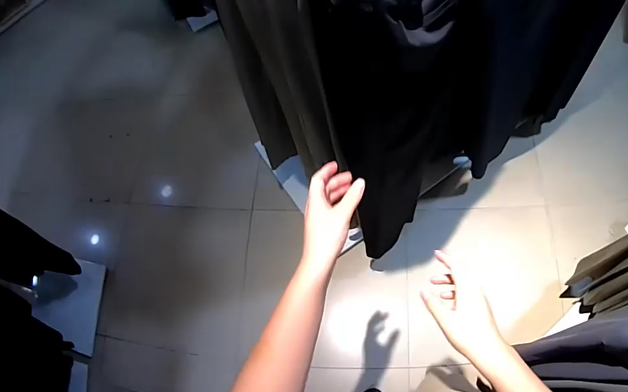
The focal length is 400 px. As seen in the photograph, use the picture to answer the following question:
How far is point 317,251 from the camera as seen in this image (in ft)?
1.53

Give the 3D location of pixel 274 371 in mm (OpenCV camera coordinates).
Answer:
(-48, 195, 414)

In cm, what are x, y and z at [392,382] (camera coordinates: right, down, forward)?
(24.9, 64.6, 124.7)

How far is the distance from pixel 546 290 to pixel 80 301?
5.958ft

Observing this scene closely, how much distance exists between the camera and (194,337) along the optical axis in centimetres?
140.3

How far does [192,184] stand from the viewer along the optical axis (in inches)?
74.10

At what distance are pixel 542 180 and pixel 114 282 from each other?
181.4cm

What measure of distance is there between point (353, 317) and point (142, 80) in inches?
58.39

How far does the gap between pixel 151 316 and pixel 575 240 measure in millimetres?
1676

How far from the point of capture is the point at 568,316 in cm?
122.1

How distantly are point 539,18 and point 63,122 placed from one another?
72.48 inches

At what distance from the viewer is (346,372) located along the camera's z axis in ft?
4.27

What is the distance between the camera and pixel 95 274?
1472 millimetres

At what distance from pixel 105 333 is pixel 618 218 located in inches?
84.79

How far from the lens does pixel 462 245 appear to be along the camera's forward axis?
1.39 metres

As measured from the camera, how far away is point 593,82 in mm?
1632

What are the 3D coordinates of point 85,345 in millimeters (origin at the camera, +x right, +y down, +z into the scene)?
(-871, 582, 1262)

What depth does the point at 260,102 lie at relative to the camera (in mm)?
1165
